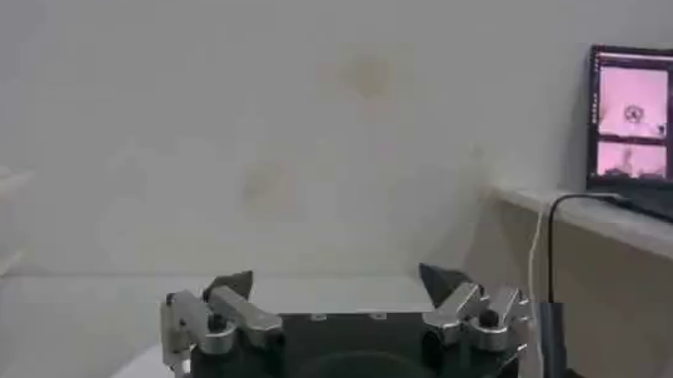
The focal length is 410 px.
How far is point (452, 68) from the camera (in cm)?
63.8
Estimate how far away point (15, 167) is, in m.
0.558
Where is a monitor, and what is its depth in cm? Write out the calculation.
Position in the image: (653, 119)
Endpoints: (651, 187), (653, 49)
Size in the image = sqrt((653 - 651)^2 + (187 - 49)^2) = 138 px
Physical size: about 22.8 cm
Depth = focal length * physical size / size in the image = 410 * 22.8 / 138 = 67.7 cm
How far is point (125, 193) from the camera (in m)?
0.590
